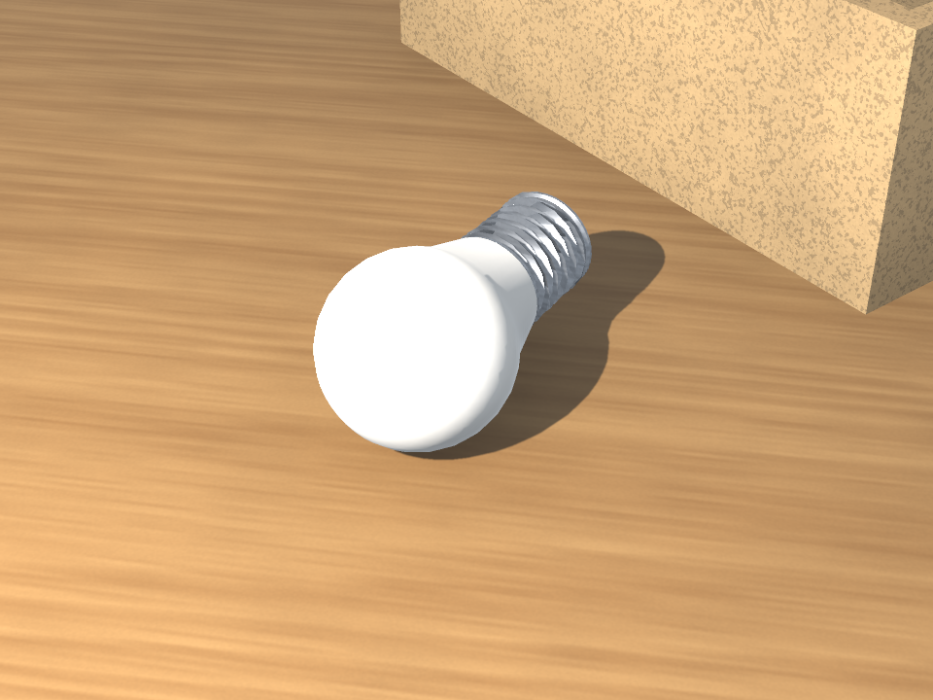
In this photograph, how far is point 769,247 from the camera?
1.310 feet

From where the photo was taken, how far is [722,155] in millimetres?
401

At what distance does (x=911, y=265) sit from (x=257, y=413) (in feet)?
0.541

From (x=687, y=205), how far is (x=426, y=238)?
72 millimetres

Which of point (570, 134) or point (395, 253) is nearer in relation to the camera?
point (395, 253)

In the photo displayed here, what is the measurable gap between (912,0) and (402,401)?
0.994 ft

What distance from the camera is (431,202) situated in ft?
1.393

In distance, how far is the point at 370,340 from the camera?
1.018 feet

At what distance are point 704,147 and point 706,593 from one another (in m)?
0.146

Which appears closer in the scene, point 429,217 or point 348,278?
point 348,278

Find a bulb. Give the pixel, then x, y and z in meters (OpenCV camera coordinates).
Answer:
[445,325], at (-0.004, -0.005, 0.310)

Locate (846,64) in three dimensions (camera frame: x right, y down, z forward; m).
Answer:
(0.088, -0.066, 0.356)

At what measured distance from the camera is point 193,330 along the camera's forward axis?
375 millimetres

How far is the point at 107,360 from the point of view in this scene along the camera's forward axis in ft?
1.198

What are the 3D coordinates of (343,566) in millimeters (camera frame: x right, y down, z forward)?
(-25, 43, 308)

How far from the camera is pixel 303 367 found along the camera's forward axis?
1.189 ft

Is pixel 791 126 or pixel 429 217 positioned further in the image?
pixel 429 217

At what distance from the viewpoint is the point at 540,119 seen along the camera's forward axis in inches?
18.16
